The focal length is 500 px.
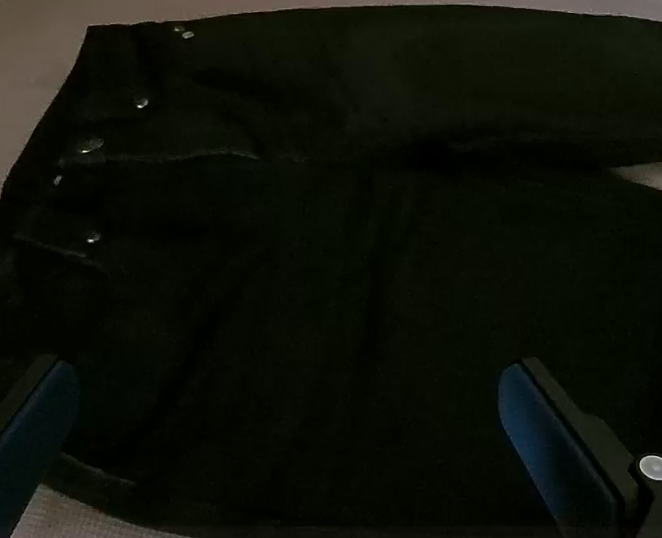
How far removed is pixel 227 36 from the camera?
33.8cm

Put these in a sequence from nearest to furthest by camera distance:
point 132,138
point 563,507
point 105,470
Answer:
point 563,507
point 105,470
point 132,138

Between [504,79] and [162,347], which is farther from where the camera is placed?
[504,79]

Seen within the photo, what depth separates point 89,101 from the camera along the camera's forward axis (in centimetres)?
30.9

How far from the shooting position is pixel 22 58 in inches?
14.00

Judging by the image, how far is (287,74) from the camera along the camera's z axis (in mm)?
307

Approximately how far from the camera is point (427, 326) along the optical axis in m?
0.215

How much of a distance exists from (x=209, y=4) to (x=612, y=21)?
37.0cm

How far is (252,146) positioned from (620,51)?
0.307m

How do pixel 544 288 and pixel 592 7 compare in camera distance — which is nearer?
pixel 544 288

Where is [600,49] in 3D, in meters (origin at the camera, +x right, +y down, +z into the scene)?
(0.220, -0.166, 0.329)

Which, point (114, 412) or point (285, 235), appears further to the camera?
point (285, 235)

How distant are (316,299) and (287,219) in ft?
0.156

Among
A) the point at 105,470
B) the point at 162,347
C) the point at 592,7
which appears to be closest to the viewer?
the point at 105,470

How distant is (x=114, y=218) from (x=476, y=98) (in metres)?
0.226

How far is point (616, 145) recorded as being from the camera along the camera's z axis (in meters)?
0.270

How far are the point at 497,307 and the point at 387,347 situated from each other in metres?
0.053

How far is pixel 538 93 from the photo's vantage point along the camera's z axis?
0.958 ft

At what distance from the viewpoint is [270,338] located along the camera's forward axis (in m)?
0.218

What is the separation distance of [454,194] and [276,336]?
11.3 cm

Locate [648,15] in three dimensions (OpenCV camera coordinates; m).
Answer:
(0.334, -0.243, 0.386)

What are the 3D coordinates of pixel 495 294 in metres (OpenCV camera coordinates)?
(0.075, 0.013, 0.220)

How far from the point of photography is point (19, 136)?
300mm
